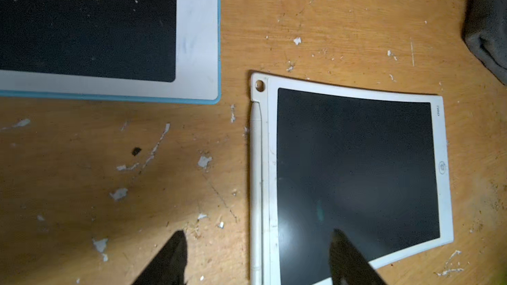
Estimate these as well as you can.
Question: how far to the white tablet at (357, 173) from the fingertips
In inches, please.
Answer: 5.8 in.

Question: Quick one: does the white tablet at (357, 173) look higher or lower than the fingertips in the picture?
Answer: Higher.

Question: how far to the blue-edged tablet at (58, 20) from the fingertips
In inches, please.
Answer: 5.7 in.

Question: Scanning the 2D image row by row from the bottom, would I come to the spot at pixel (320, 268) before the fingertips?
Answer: Yes.

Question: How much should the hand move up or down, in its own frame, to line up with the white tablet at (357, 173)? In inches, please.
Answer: Down by 2.1 in.

